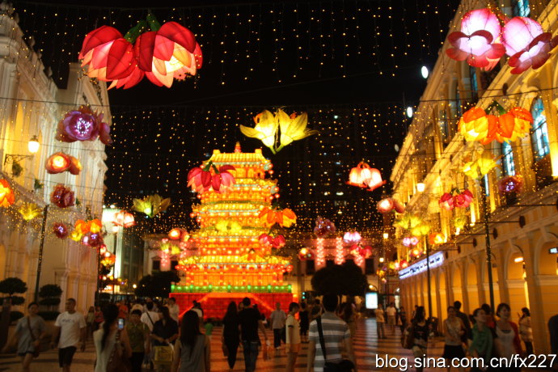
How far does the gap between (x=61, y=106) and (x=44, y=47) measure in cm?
283

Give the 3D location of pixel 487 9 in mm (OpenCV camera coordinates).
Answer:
(3024, -2566, 8203)

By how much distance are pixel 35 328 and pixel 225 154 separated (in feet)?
85.2

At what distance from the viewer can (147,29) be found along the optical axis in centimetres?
720

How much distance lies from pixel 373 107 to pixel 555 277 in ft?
55.1

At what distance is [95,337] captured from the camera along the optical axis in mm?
6500

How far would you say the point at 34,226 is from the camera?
2330 centimetres

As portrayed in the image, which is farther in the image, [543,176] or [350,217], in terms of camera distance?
[350,217]

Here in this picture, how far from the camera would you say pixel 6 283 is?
56.0ft

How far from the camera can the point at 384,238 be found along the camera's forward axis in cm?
4222

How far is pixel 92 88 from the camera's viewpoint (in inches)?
1289

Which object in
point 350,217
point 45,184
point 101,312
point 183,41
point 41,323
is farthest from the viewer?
point 350,217

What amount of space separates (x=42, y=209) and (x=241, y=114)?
8.56 m

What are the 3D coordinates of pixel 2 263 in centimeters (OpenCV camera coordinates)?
(-1037, 289, 2116)

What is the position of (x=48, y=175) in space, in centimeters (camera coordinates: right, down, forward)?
(-1093, -48, 2683)

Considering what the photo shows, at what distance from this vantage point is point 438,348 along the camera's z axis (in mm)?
17984

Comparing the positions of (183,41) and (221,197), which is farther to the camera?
(221,197)

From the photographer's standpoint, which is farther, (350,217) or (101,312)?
(350,217)

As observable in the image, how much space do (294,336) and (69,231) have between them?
20.0 metres

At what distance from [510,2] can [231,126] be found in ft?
53.1

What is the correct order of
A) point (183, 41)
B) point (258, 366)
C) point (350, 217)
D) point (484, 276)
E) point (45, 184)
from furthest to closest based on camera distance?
point (350, 217) → point (45, 184) → point (484, 276) → point (258, 366) → point (183, 41)

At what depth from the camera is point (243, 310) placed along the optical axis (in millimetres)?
10023

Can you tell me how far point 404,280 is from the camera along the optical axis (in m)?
42.7
